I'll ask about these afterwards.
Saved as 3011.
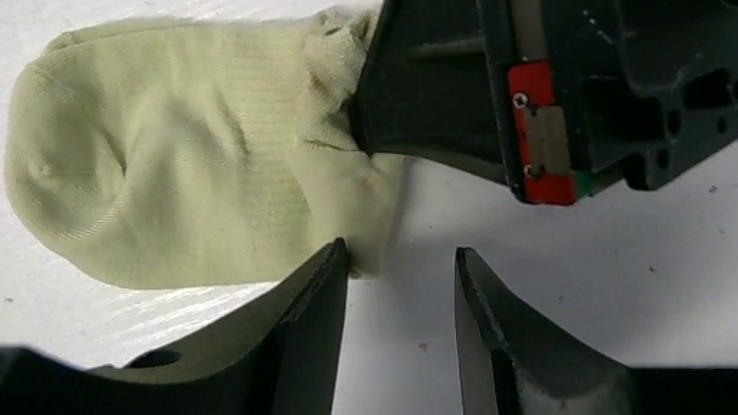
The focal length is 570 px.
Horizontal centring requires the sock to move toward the right.
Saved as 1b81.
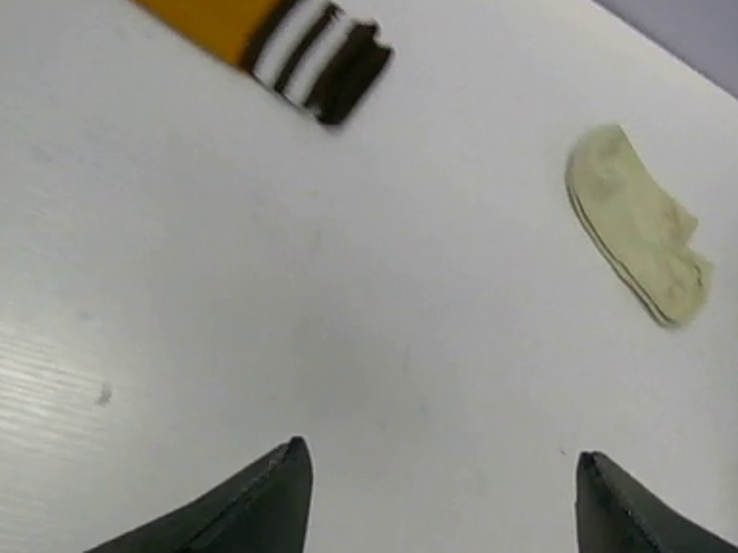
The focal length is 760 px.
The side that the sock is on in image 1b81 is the right.
